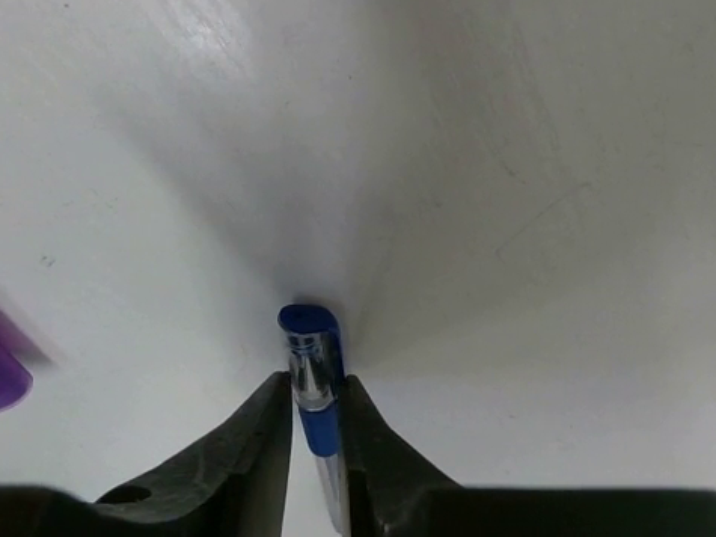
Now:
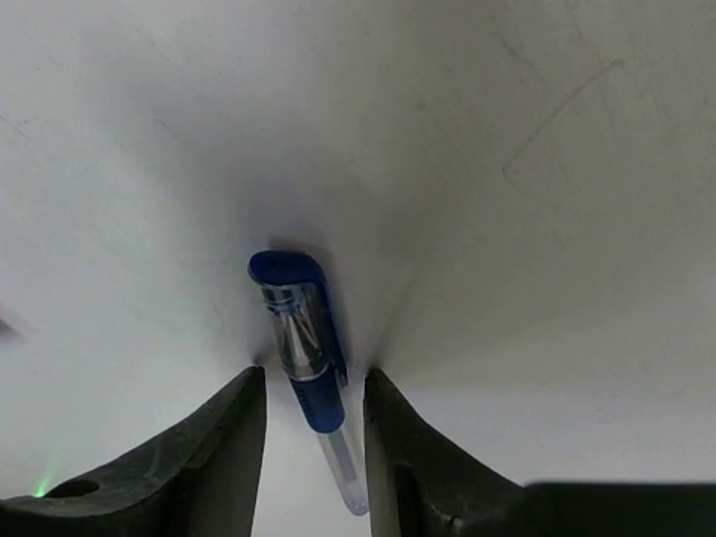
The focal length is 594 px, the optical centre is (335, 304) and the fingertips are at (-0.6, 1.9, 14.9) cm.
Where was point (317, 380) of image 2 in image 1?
[323, 411]
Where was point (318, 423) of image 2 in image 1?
[319, 448]
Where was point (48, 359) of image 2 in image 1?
[78, 387]
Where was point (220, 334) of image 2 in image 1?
[243, 366]
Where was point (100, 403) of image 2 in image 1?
[115, 427]
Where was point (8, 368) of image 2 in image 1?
[40, 395]
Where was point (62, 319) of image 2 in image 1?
[102, 352]
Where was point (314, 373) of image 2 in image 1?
[321, 405]
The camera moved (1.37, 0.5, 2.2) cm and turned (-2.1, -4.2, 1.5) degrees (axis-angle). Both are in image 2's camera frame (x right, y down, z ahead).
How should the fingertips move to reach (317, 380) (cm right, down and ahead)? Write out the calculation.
In image 1: (323, 411)
Lens distortion: small
With the camera's turn undone = (323, 411) rotated by (2.1, 4.2, -1.5) degrees = (369, 388)
Parallax in x = 369 - 317 = 52 px
Pixels from centre = 369 - 335 = 34 px
Depth = (focal length * move right - pixels from centre * move ahead) / parallax = (594 * 1.37 - 34 * 2.2) / 52 = (813.78 - 74.8) / 52 = 738.98 / 52 = 14.2 cm
Right of the camera = (x - centre x) * depth / focal length = (317 - 335) * 14.2 / 594 = -0.4 cm
Down from the camera = (y - centre y) * depth / focal length = (380 - 304) * 14.2 / 594 = 1.8 cm
Offset = (right, down, depth) - fingertips = (-0.4, 1.8, 14.2) - (-0.6, 1.9, 14.9) = (0.2, -0.1, -0.7) cm
Between the fingers? yes
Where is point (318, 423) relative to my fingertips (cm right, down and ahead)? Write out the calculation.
In image 1: (319, 448)
Lens distortion: small
With the camera's turn undone = (319, 448) rotated by (2.1, 4.2, -1.5) degrees = (366, 425)
Parallax in x = 366 - 318 = 48 px
Pixels from centre = 366 - 335 = 31 px
Depth = (focal length * move right - pixels from centre * move ahead) / parallax = (594 * 1.37 - 31 * 2.2) / 48 = (813.78 - 68.2) / 48 = 745.58 / 48 = 15.5 cm
Right of the camera = (x - centre x) * depth / focal length = (318 - 335) * 15.5 / 594 = -0.4 cm
Down from the camera = (y - centre y) * depth / focal length = (423 - 304) * 15.5 / 594 = 3.1 cm
Offset = (right, down, depth) - fingertips = (-0.4, 3.1, 15.5) - (-0.6, 1.9, 14.9) = (0.2, 1.2, 0.6) cm
Between the fingers? maybe
